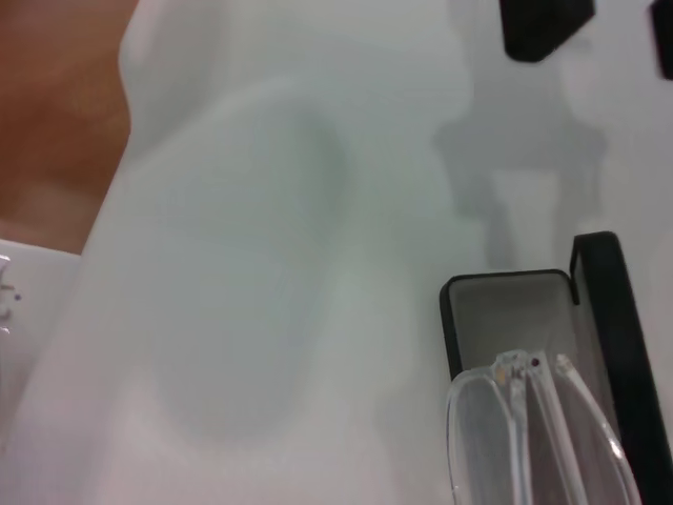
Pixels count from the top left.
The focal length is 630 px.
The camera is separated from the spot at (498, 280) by 326 millimetres.
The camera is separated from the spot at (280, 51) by 362 millimetres.
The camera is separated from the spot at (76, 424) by 286 millimetres.
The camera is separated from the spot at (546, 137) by 372 millimetres.
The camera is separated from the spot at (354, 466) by 299 millimetres.
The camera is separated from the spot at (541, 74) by 386 millimetres.
